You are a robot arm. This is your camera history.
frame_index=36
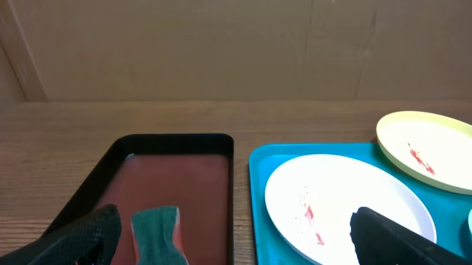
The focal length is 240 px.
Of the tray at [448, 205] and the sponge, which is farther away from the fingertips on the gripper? The tray
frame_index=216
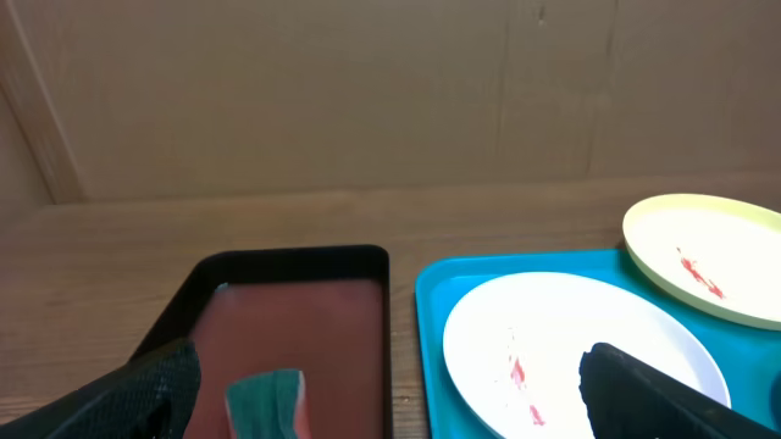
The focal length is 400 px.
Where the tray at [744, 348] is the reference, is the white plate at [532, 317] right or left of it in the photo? Left
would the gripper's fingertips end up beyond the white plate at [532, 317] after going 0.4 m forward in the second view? Yes
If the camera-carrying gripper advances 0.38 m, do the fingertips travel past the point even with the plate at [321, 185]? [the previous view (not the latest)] Yes
